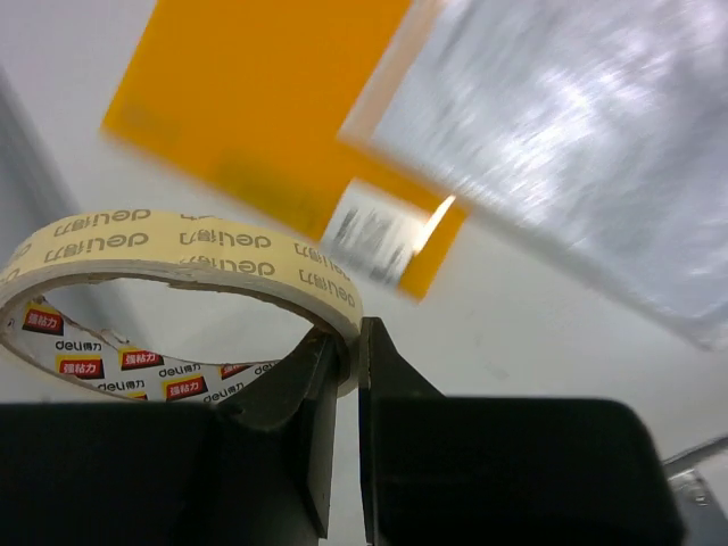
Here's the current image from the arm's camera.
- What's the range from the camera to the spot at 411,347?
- around 14.2 inches
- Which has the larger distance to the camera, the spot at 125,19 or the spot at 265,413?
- the spot at 125,19
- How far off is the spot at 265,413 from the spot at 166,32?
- around 16.2 inches
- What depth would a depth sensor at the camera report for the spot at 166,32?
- around 14.7 inches
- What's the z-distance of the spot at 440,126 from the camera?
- around 13.4 inches
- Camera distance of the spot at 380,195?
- around 13.7 inches
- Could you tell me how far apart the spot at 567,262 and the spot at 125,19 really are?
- around 16.5 inches
